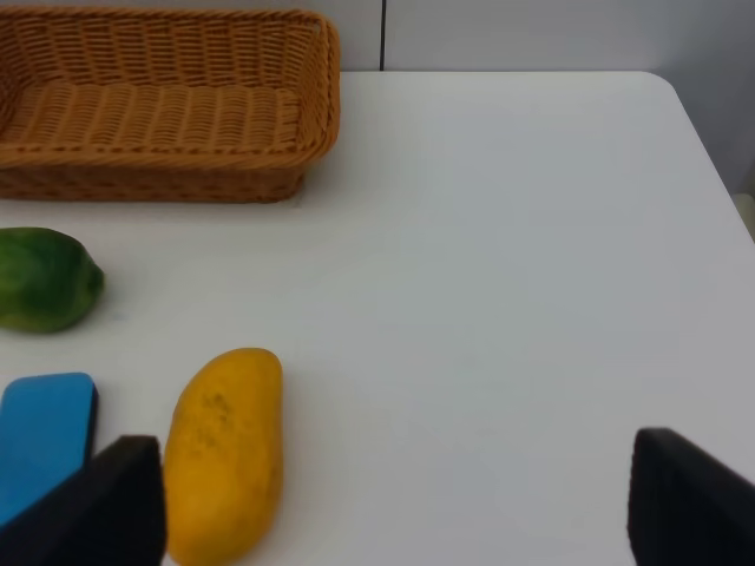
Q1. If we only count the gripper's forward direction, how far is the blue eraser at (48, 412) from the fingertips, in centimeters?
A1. Estimated 24.6 centimeters.

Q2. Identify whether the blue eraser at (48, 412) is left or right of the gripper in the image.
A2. Left, as far as I can tell.

